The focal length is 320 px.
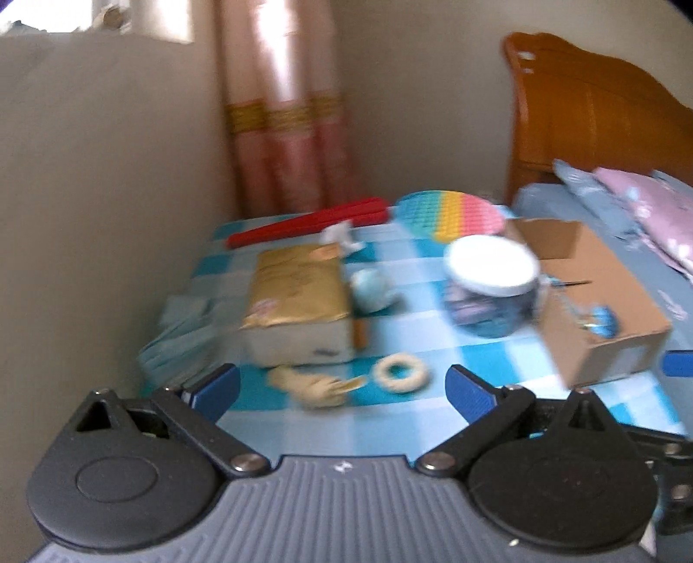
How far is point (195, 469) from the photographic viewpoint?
0.176ft

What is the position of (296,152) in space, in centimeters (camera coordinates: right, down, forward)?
(-9.2, -26.9, 58.3)

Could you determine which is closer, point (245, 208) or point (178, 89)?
point (178, 89)

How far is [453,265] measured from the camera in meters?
0.309

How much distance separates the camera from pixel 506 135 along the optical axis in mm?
1095

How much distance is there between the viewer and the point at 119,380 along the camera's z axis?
0.841 feet

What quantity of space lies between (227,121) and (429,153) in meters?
0.833

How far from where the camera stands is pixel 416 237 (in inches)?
19.73

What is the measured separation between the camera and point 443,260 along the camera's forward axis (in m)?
0.443

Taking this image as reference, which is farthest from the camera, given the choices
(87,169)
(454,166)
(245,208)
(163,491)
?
(454,166)

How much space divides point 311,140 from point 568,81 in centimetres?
112.1

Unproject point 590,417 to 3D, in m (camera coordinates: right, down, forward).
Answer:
(0.076, 0.039, 0.071)

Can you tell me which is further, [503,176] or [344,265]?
[503,176]

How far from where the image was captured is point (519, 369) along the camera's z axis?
0.280 meters

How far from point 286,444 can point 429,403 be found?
127mm

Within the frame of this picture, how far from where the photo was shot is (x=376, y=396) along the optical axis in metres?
0.275

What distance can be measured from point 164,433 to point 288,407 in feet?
0.647

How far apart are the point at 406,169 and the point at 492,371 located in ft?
3.573

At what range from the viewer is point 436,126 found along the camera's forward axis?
109.7 cm

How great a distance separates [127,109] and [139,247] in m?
0.166

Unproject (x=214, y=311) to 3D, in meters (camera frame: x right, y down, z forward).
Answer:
(-0.163, 0.026, 0.386)

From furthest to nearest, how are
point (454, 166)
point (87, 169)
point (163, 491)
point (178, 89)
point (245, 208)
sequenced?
point (454, 166), point (245, 208), point (178, 89), point (87, 169), point (163, 491)

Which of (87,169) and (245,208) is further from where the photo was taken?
(245,208)
